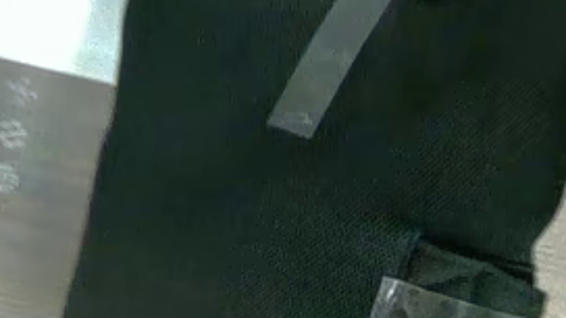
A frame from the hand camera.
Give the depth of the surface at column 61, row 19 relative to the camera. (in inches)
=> 9.0
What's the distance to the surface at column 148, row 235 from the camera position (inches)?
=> 6.8
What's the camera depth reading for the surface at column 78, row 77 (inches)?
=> 9.1
